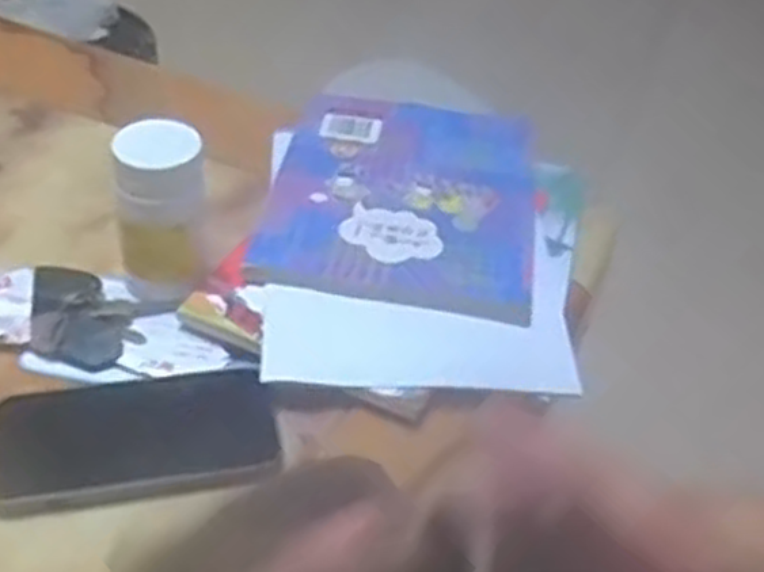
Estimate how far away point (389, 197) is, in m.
0.70
